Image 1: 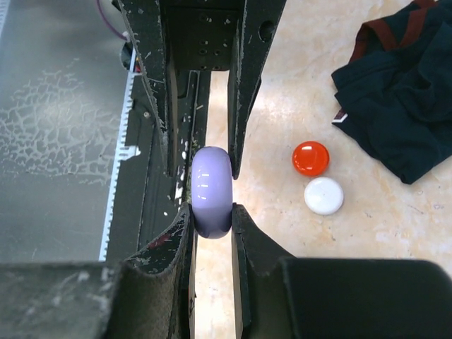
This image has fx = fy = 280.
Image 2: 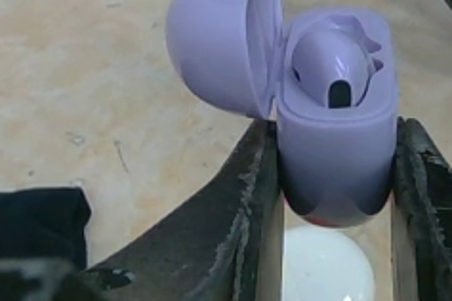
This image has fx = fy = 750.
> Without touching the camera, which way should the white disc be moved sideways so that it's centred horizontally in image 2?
left
